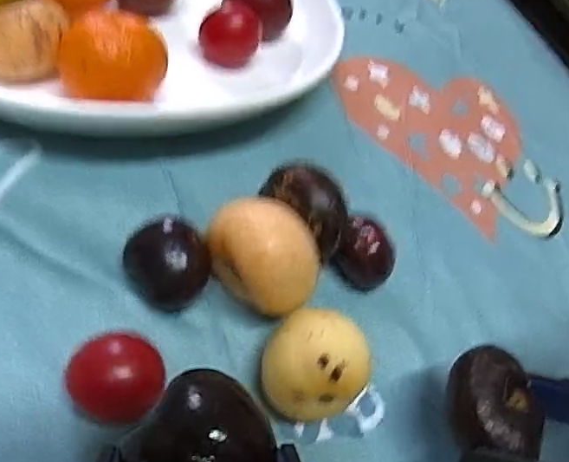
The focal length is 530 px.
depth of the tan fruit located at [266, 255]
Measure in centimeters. Maybe 17.8 centimeters.
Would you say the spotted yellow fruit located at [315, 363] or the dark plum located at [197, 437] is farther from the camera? The spotted yellow fruit, by depth.
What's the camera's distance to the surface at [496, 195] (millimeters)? Around 312 millimeters.
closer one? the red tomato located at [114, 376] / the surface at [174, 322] That would be the red tomato located at [114, 376].
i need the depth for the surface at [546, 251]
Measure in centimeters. 30.4 centimeters or so.
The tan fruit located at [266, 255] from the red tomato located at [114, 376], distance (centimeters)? Straight line: 6.4 centimeters.
